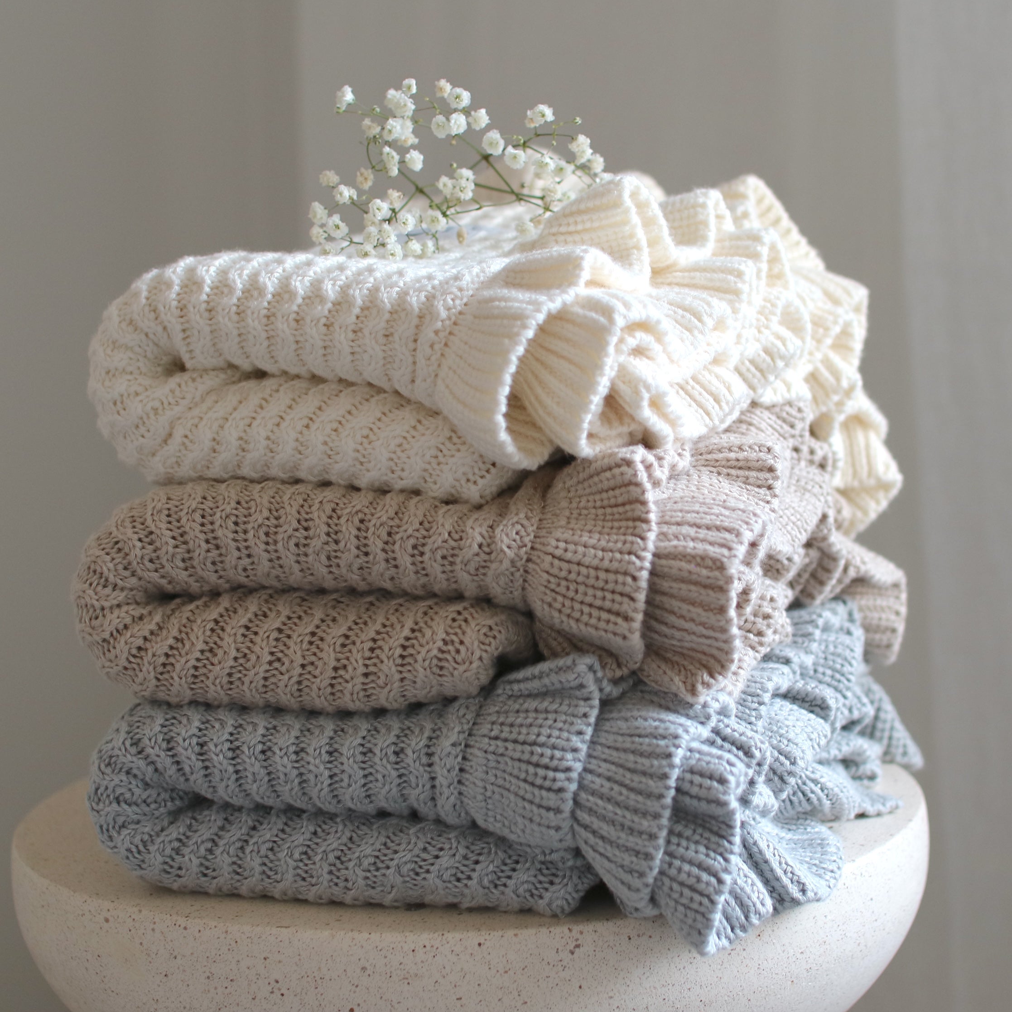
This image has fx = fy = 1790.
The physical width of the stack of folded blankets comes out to 308 millimetres.
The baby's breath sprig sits 805 millimetres from the camera.
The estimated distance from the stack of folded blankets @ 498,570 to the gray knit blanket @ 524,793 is 80 millimetres.
